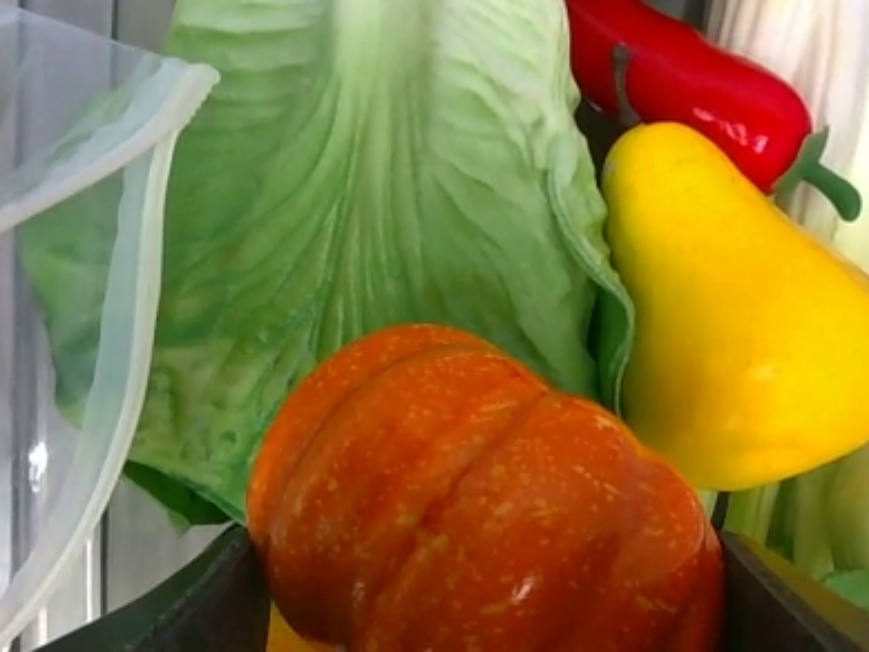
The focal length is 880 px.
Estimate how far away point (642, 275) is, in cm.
19.0
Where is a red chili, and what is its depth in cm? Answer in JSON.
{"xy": [644, 65], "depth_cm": 21.5}
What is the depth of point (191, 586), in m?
0.115
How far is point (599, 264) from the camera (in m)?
0.183
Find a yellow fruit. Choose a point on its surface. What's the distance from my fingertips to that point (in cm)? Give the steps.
Where the fingertips would meet: at (492, 552), depth ≈ 14.9 cm
Yellow fruit: at (765, 367), depth ≈ 18.2 cm
Forward = object depth - fingertip depth = 18.2 - 14.9 = 3.3 cm
Right of the fingertips ≈ 5.6 cm
Down from the fingertips ≈ -3.4 cm
Distance = sqrt(forward^2 + right^2 + down^2) = sqrt(3.3^2 + 5.6^2 + (-3.4)^2) = 7.3 cm
